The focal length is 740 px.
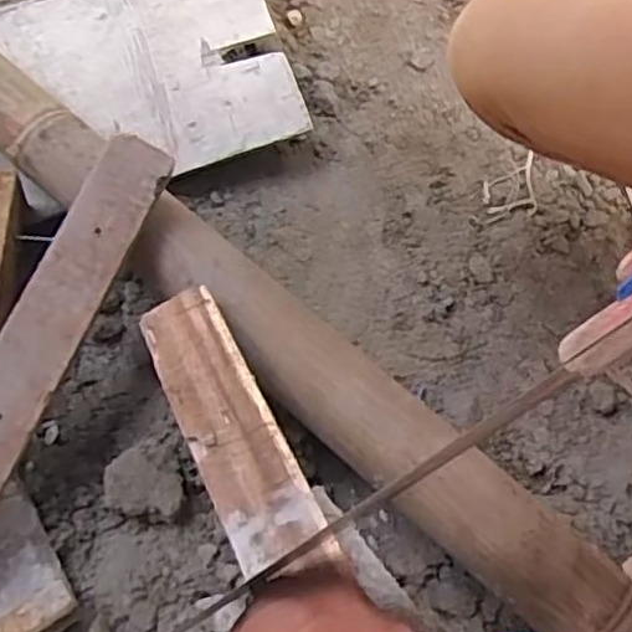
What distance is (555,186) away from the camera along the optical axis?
664mm

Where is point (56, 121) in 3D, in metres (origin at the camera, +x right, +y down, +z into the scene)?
(-0.217, -0.164, 0.626)

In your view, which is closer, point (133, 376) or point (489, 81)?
point (489, 81)

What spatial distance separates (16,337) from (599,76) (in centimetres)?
43.2

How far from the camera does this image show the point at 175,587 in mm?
566

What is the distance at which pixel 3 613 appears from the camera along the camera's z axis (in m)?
0.55

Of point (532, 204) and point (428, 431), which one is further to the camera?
point (532, 204)

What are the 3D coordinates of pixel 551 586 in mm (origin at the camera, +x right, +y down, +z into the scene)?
(153, 174, 483)

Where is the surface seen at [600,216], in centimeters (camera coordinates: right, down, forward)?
(26.1, -9.1, 65.3)

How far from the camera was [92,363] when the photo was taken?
0.65 metres

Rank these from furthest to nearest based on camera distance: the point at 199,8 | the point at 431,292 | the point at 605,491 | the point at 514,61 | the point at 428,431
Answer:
the point at 199,8 → the point at 431,292 → the point at 605,491 → the point at 428,431 → the point at 514,61

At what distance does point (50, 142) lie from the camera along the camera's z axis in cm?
61.9

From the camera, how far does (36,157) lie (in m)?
0.62

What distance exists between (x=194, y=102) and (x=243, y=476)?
373mm

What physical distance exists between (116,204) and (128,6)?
0.28 m

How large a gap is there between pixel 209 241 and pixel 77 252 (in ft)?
0.32

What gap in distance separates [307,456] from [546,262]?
27.0 centimetres

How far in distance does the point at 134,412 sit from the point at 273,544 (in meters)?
0.21

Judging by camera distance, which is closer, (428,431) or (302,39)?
(428,431)

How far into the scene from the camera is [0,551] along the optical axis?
0.58 meters

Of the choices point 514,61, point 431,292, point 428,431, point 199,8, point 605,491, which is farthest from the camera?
point 199,8

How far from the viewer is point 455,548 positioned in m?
0.52

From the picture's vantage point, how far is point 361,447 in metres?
0.52
